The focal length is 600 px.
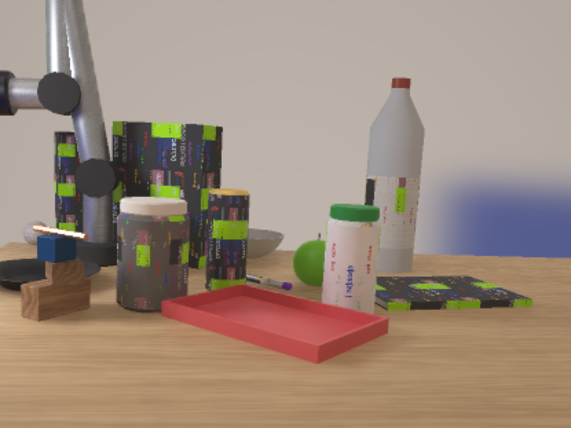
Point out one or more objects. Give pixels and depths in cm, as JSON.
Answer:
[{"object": "book", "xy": [443, 293], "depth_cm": 79.9}, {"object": "tray", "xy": [279, 319], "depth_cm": 65.7}, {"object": "block", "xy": [55, 248], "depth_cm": 61.8}, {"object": "bottle", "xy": [395, 176], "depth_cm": 96.2}]

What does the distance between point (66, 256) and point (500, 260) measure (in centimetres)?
83.6

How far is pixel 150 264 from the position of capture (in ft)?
2.140

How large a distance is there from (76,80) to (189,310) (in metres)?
0.430

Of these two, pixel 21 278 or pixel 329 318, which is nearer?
pixel 329 318

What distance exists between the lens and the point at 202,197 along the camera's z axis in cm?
91.4

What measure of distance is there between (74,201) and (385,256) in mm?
522

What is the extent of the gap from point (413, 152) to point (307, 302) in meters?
0.379

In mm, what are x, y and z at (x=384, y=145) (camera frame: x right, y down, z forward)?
(157, -108, 964)

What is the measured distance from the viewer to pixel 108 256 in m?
0.896

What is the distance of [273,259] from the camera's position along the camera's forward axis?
1040 millimetres

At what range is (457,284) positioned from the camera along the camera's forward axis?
867mm

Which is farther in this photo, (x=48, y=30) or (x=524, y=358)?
(x=48, y=30)

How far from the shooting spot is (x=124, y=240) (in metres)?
0.658

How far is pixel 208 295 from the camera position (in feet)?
2.315

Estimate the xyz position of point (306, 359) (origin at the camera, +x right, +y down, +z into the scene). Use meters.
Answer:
(0.019, 0.133, 0.539)

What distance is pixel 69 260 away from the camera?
63.5 cm

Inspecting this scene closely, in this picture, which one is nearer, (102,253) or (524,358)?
(524,358)
